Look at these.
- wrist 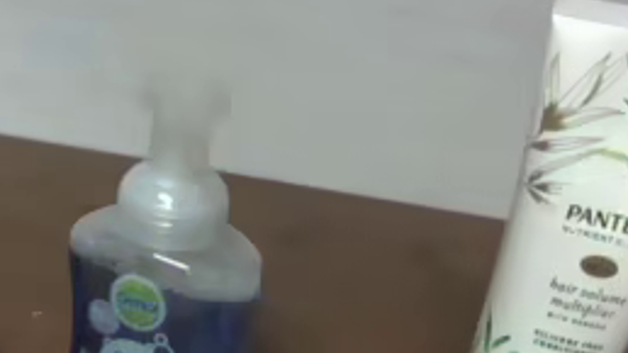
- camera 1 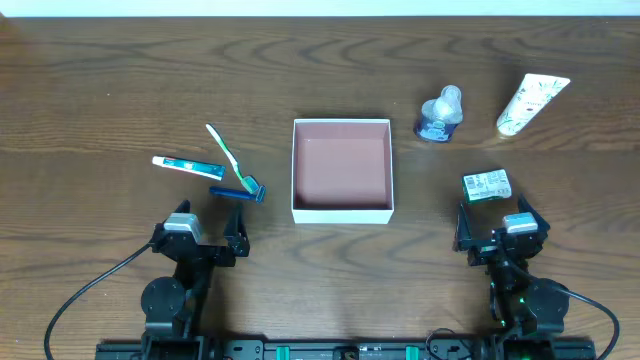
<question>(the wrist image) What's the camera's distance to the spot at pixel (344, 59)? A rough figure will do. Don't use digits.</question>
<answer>fifty-eight centimetres</answer>
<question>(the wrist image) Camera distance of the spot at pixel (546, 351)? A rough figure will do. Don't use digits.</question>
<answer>thirty centimetres</answer>
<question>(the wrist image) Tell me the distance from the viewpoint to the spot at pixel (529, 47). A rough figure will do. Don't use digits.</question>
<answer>fifty-eight centimetres</answer>
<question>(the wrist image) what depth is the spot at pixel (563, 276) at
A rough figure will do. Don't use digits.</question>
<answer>twenty-nine centimetres</answer>
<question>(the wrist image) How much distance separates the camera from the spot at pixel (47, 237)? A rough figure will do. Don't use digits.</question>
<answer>forty-eight centimetres</answer>
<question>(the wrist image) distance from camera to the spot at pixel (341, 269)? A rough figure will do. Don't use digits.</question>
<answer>fifty-one centimetres</answer>
